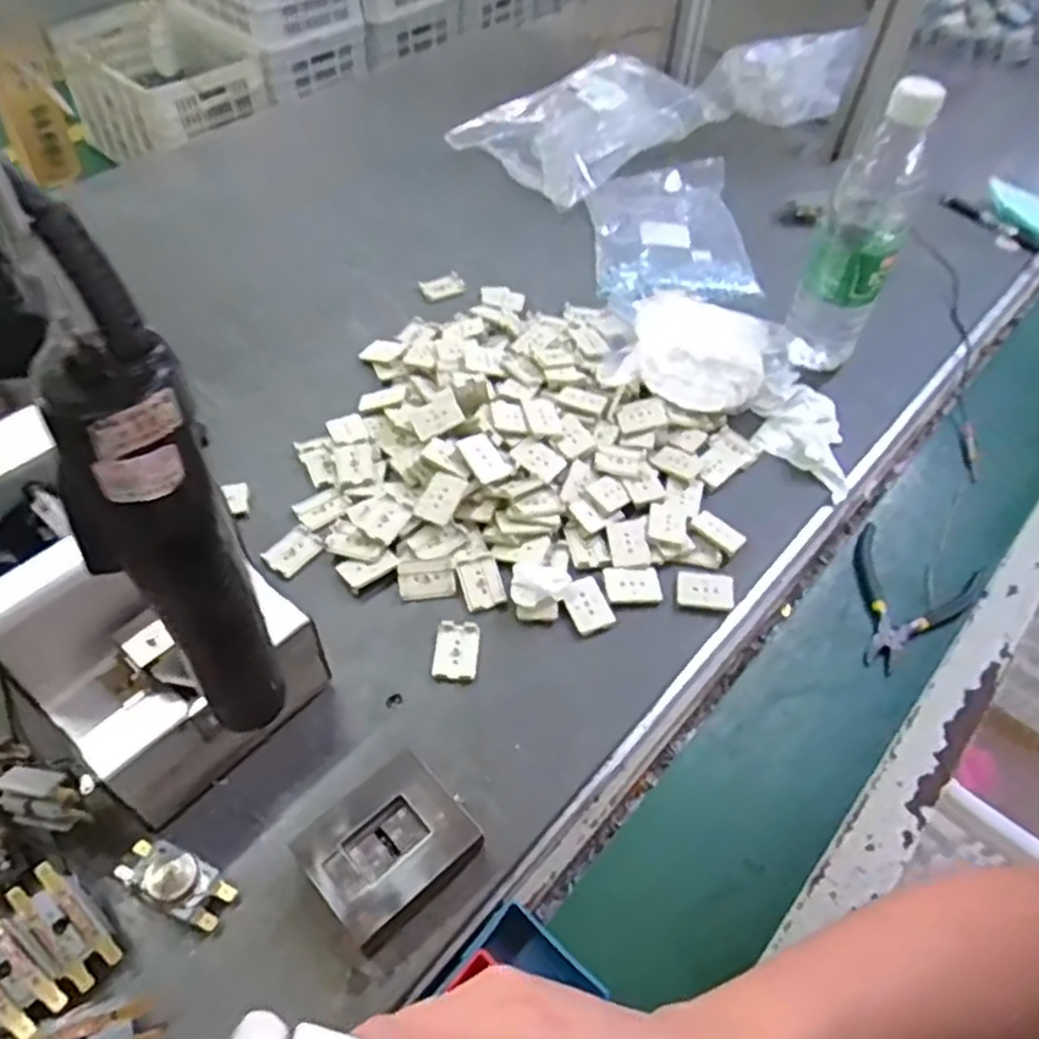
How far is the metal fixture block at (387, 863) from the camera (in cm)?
42.0
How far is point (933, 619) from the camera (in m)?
0.58
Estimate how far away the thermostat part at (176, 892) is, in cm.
40.6
